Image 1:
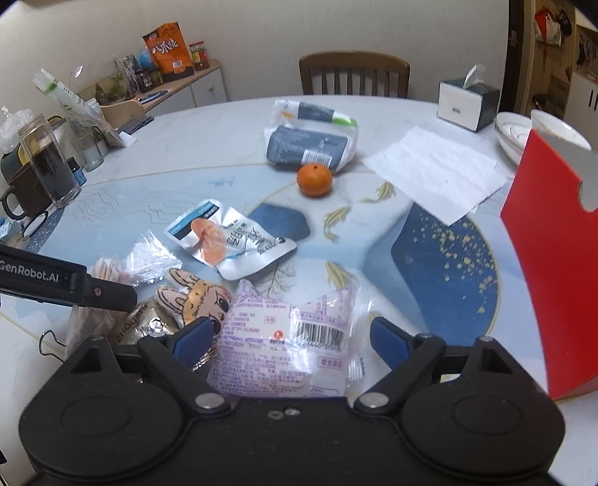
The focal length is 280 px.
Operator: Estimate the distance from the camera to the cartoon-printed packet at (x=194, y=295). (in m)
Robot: 0.176 meters
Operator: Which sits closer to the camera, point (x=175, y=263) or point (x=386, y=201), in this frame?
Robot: point (x=175, y=263)
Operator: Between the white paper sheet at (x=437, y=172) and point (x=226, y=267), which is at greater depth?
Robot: the white paper sheet at (x=437, y=172)
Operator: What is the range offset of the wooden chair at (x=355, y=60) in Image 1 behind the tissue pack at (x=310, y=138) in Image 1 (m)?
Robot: 0.585 meters
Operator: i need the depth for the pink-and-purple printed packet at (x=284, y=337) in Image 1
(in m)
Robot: 0.140 meters
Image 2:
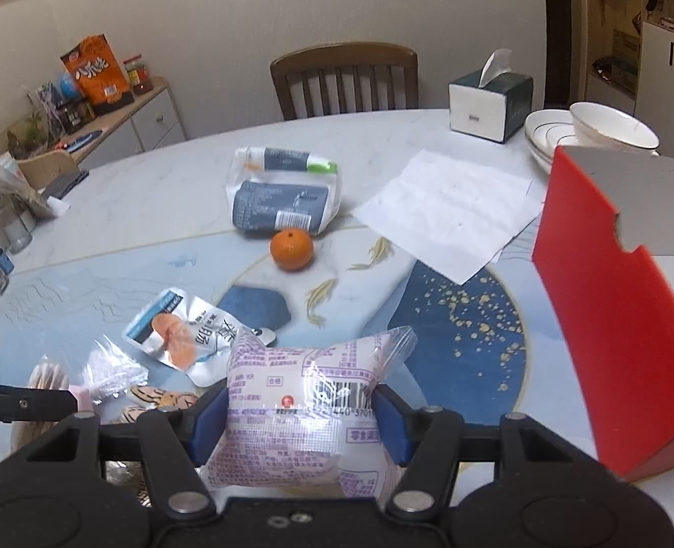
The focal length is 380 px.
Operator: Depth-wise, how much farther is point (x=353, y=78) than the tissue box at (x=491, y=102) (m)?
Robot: 0.671 meters
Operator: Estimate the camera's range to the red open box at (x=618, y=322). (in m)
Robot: 0.176 meters
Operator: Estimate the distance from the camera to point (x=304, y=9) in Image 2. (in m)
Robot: 0.966 meters
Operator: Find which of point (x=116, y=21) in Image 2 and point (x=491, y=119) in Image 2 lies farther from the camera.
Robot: point (x=116, y=21) in Image 2
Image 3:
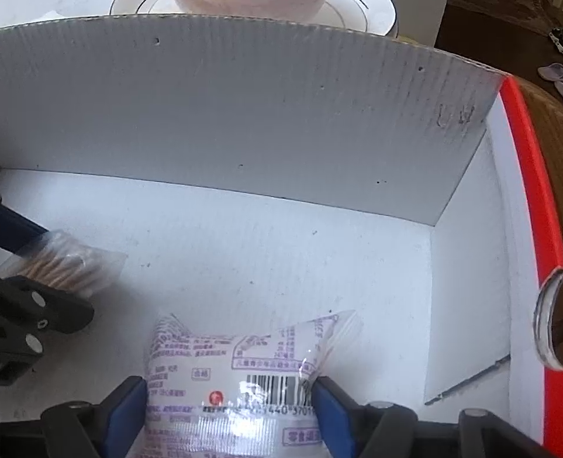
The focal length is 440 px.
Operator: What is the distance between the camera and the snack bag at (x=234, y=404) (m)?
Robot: 0.117 meters
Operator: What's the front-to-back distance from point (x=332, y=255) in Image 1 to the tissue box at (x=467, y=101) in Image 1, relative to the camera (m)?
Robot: 0.121 meters
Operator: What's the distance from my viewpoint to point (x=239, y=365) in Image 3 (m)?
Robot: 0.123 meters
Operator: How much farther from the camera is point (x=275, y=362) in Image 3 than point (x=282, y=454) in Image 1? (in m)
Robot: 0.082 meters
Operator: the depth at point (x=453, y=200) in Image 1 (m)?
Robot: 0.264 meters
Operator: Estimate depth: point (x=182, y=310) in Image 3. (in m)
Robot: 0.201 meters
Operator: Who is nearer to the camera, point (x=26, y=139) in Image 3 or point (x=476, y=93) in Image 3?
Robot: point (x=476, y=93) in Image 3
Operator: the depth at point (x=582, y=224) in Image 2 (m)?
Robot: 0.217 meters
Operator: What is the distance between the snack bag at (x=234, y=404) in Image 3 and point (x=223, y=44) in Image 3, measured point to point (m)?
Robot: 0.135 meters
